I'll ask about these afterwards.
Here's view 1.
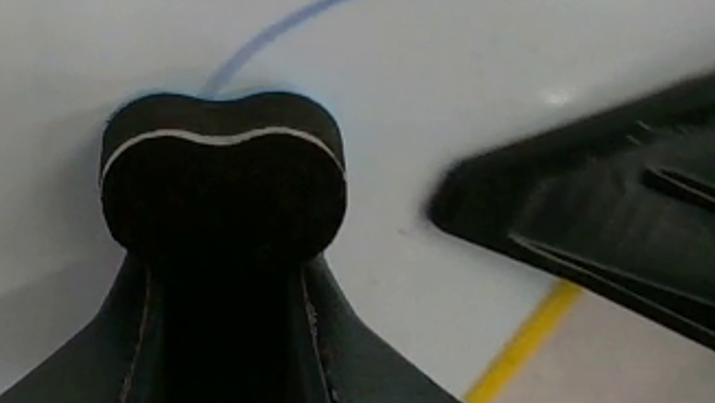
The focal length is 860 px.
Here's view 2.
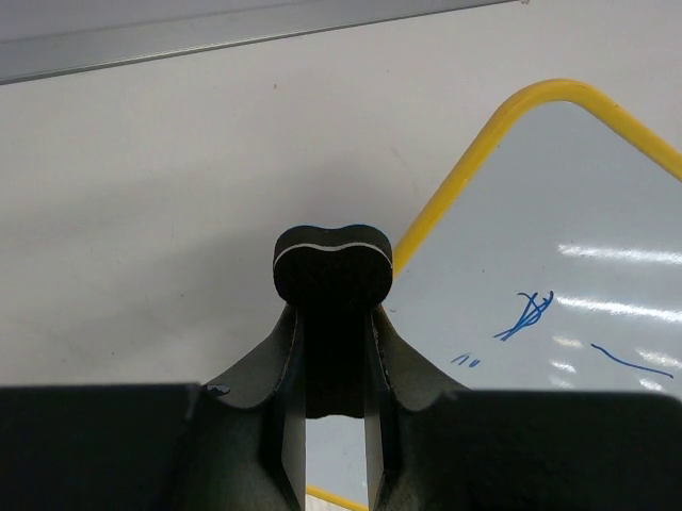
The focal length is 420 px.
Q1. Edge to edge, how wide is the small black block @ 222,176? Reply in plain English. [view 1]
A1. The small black block @ 222,176: about 1.0 inches.

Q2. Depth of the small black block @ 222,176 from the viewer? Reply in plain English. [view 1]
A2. That's 5.0 inches.

